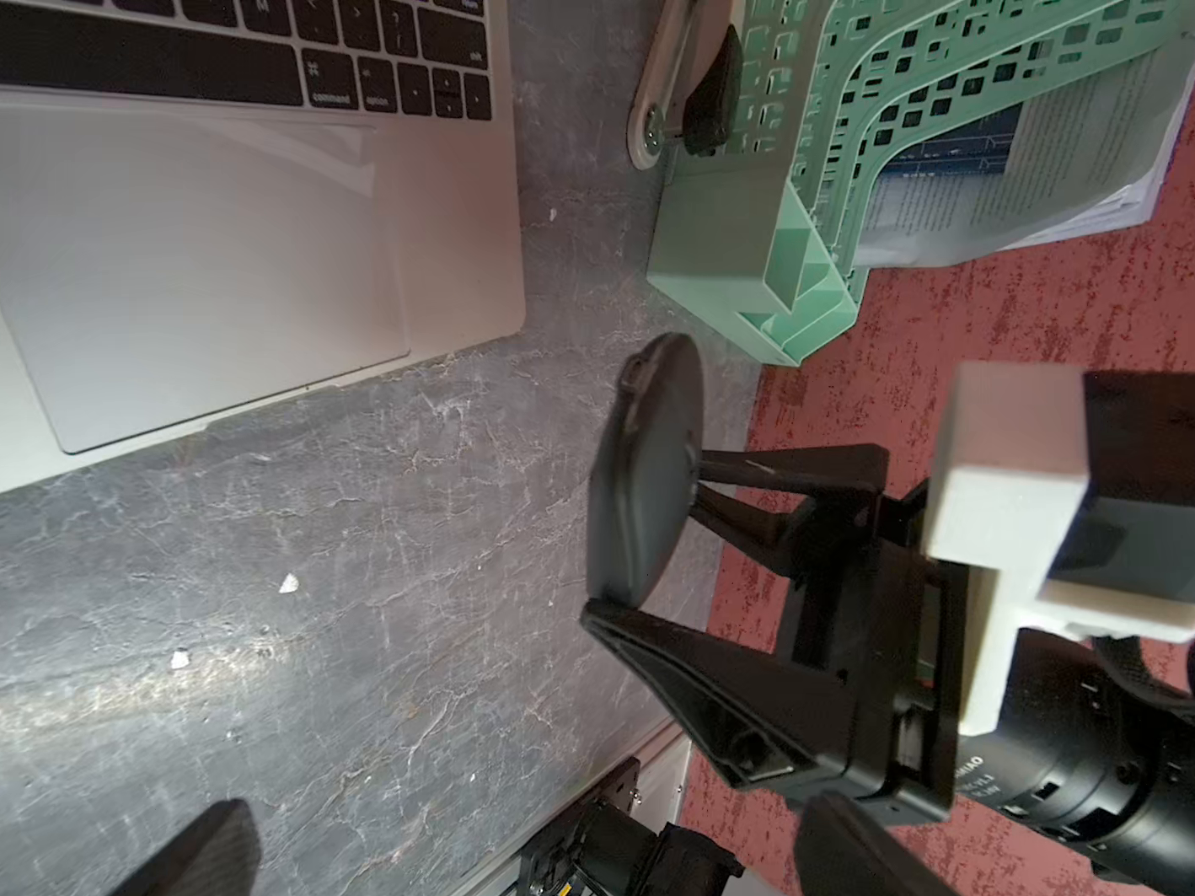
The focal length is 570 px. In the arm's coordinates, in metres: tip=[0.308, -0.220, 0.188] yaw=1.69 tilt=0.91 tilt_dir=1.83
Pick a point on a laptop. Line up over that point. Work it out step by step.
Laptop: at (87, 222)
Where the gripper would land: (126, 541)
Gap right in the picture ≈ 0.008 m (as if seen from straight overhead; perspective puts the point's pixel left of the landing spot)
Gap up in the picture ≈ 0.095 m
Picture right, in the arm's axes = (cos(yaw), sin(yaw)) = (cos(1.69), sin(1.69)) = (-0.119, 0.993)
Picture up, in the arm's axes = (-sin(yaw), cos(yaw)) = (-0.993, -0.119)
Move = gap right × picture right + gap up × picture up = 0.008 × (-0.119, 0.993) + 0.095 × (-0.993, -0.119) = (-0.095, -0.003) m
Target = tip + move = (0.308, -0.220) + (-0.095, -0.003) = (0.213, -0.223) m
Length of the move = √((-0.095)² + (-0.003)²) = 0.095 m
Lined up before the move (within 0.02 m)? 0.095 ≥ 0.02, so no
